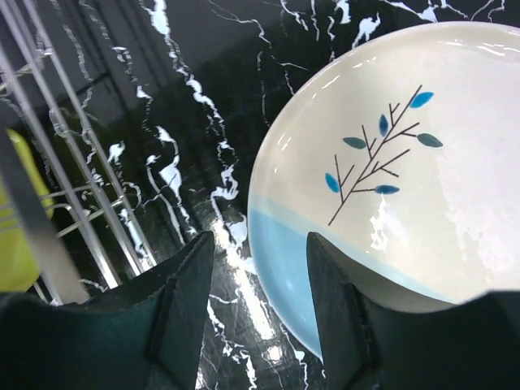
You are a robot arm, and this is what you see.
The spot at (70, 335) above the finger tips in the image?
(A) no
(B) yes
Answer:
(A)
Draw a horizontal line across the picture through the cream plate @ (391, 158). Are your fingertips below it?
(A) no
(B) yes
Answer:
(B)
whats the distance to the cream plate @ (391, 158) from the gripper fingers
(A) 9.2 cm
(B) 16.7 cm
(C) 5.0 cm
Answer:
(A)
